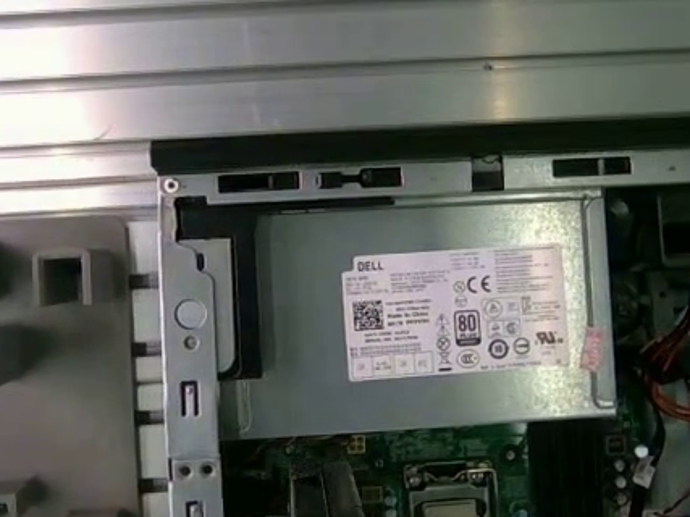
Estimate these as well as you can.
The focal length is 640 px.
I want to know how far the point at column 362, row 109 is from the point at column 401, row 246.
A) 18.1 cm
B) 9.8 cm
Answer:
A
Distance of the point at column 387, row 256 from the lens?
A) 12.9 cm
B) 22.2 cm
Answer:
B
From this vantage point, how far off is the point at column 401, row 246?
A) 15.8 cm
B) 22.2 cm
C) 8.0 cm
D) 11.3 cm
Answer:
B
